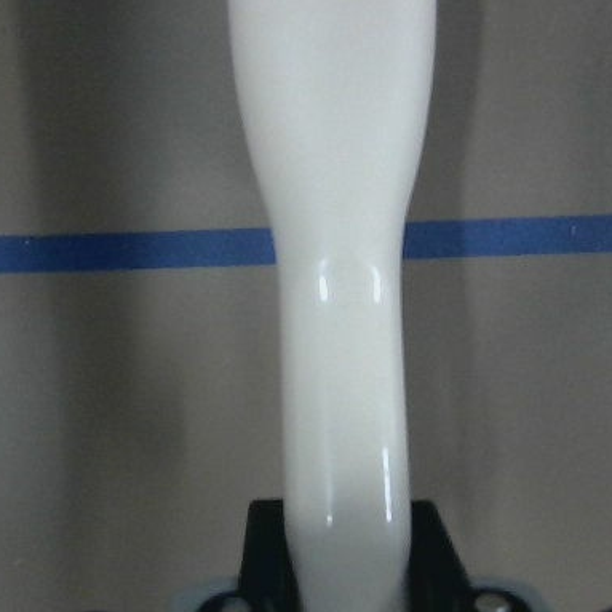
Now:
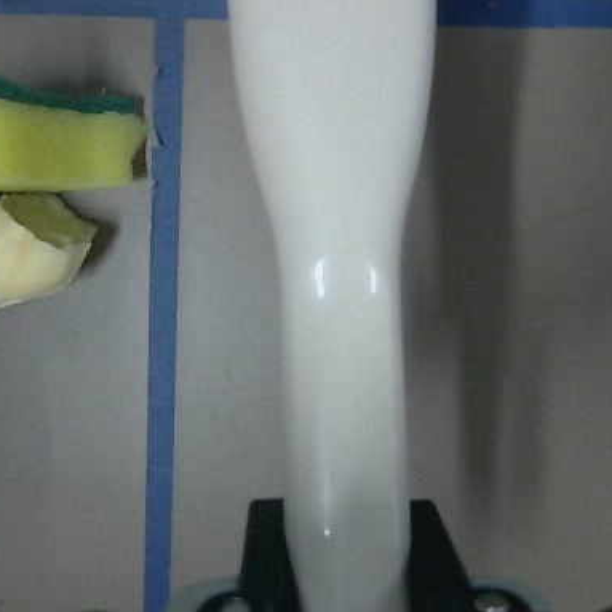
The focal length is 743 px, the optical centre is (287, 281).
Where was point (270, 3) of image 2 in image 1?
moved
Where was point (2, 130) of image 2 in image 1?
out of view
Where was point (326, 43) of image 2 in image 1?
moved
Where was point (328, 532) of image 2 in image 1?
moved
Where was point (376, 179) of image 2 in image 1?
moved
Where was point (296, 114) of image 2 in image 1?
moved
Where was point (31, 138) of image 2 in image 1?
out of view
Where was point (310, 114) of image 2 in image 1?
moved
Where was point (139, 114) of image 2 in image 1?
out of view
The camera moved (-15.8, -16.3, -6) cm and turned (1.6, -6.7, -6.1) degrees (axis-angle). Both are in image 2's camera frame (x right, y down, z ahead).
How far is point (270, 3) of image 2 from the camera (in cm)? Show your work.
Match in image 1: it moved, so can't triangulate
Depth by eye: about 12.9 cm
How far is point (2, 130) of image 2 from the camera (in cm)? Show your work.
Match in image 1: out of view, so can't triangulate
Depth by eye: about 20.9 cm
